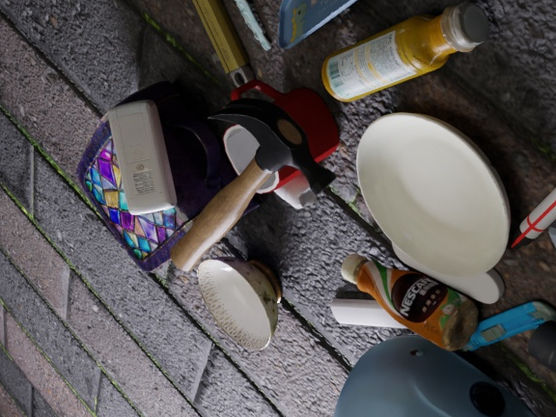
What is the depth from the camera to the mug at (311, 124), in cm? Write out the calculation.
Opposite edges: (244, 83), (295, 176)
True span across the line of sight ~ 11.7 cm
Apparent span = sqrt((295 - 244)**2 + (176 - 83)**2) = 106 px
Focal length ~ 890 px
Depth = focal length * true span / apparent span = 890 * 11.7 / 106 = 98.2 cm
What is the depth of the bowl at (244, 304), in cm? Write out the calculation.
Opposite edges: (245, 260), (245, 349)
True span across the line of sight ~ 12.2 cm
Apparent span = 349 - 260 = 89 px
Depth = focal length * true span / apparent span = 890 * 12.2 / 89 = 122.0 cm
